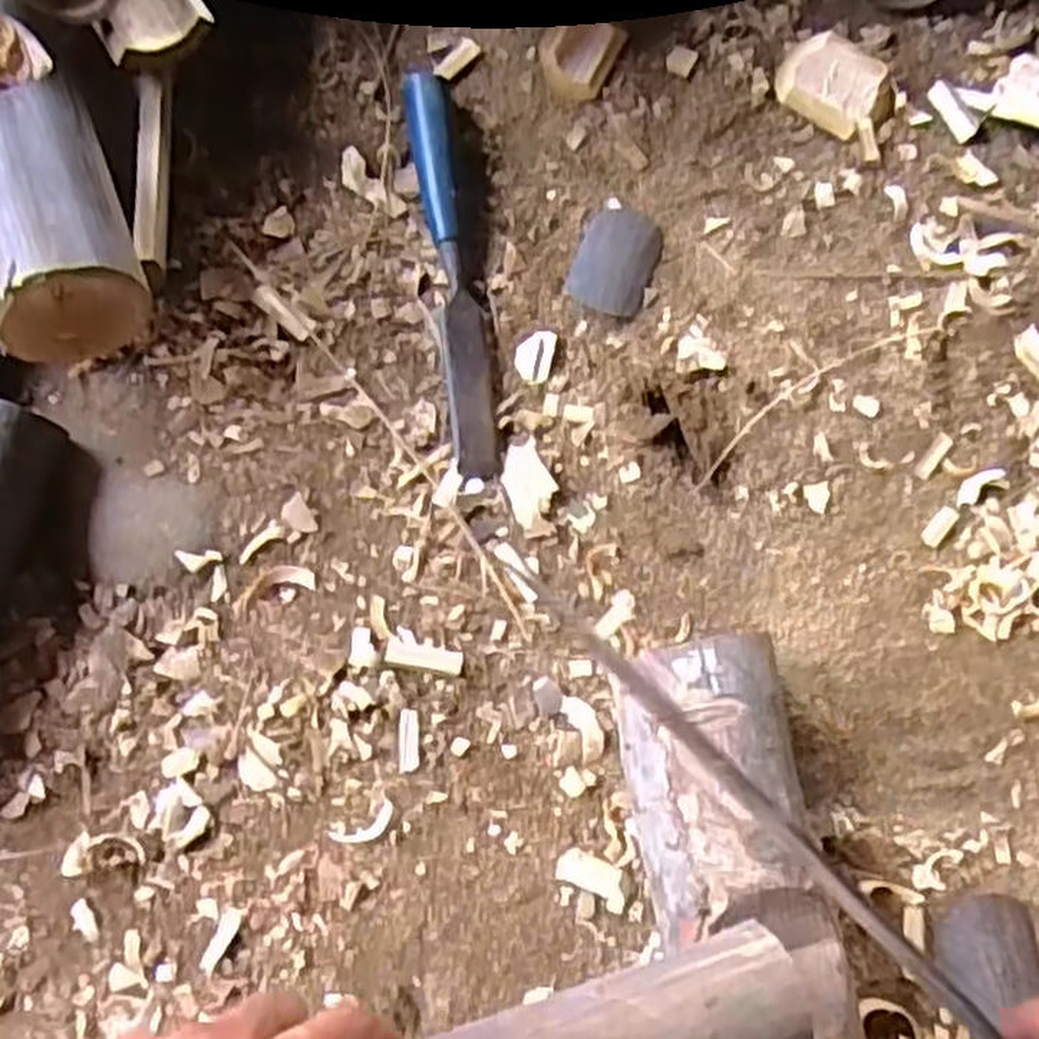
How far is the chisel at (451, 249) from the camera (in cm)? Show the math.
Edge pixels: (425, 68), (486, 480)
Actual span ≈ 22.3 cm
Span in pixels = √((486 - 425)² + (480 - 68)²) = 416 px
Focal length ≈ 990 px
Depth = focal length · actual span / span in pixels = 990 · 22.3 / 416 = 53.1 cm
